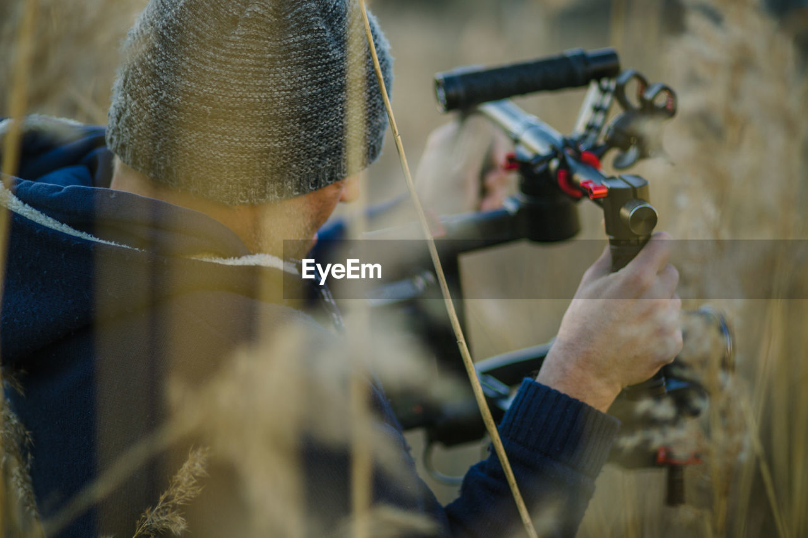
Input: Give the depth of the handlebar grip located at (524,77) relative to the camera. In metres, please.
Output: 0.644
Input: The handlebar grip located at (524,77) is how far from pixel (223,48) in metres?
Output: 0.270
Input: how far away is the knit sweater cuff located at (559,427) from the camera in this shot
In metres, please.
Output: 0.494
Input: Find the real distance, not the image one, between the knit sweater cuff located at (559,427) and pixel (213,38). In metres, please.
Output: 0.341
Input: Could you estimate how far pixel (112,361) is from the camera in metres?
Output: 0.460
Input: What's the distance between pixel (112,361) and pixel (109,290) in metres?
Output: 0.045
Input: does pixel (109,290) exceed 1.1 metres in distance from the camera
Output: No.
